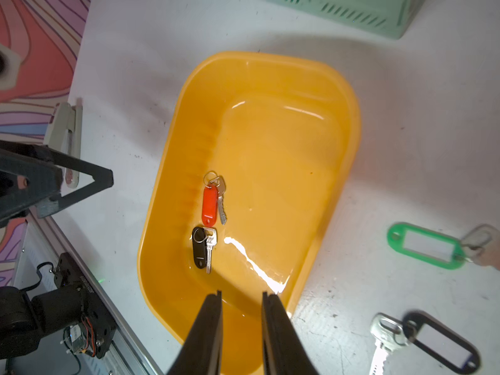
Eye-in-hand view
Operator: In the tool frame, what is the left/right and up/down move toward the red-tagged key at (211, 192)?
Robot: Go 4.4 cm left and 2.9 cm down.
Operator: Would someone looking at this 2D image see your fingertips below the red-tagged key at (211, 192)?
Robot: Yes.
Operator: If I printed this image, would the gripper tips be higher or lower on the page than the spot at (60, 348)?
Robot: In the image, the gripper tips appear higher than the spot at (60, 348).
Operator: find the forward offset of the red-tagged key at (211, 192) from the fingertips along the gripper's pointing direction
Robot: 16.0 cm or so.
